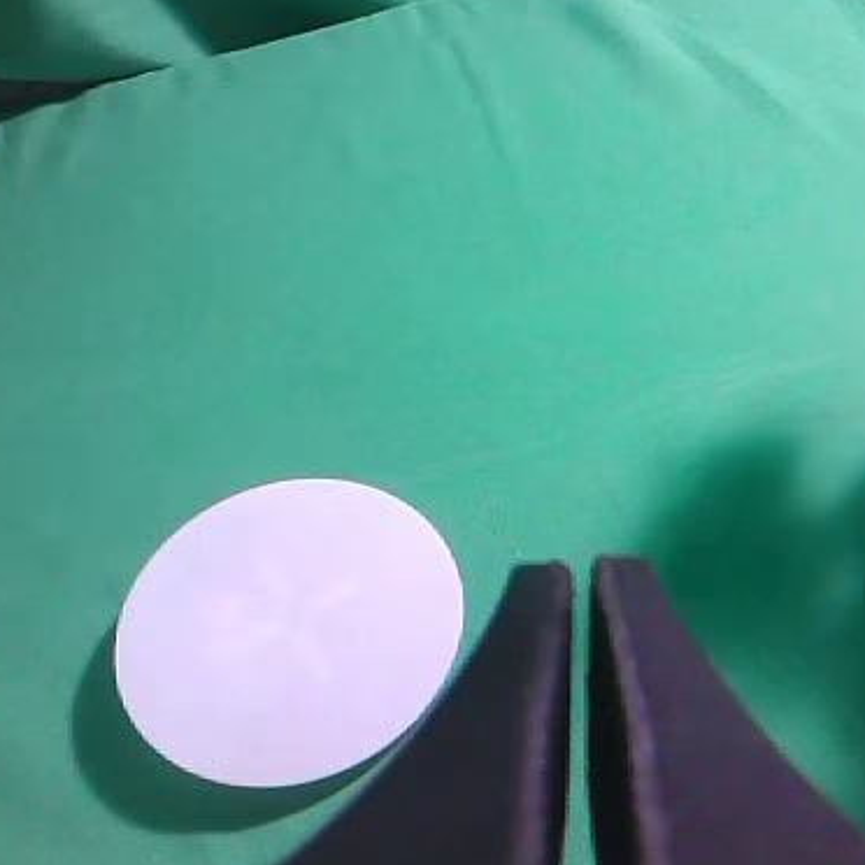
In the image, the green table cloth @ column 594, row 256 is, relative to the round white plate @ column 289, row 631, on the right.
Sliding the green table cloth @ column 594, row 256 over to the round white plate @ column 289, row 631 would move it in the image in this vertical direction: down.
